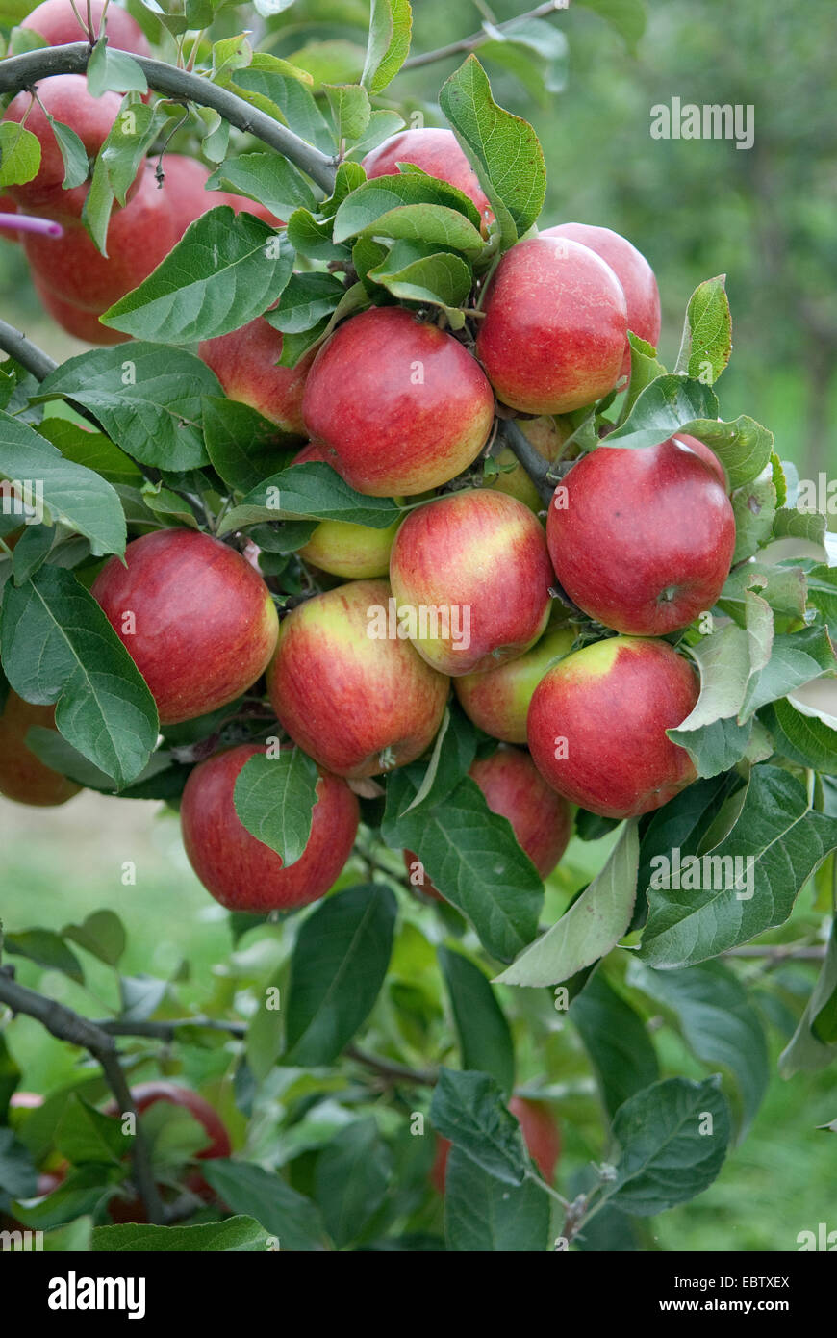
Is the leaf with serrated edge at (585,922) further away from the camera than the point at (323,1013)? no
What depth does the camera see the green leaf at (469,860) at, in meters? 0.799 meters or so.
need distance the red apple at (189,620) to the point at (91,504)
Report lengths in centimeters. Straight line: 6.9 centimeters.
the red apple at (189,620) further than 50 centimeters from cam yes
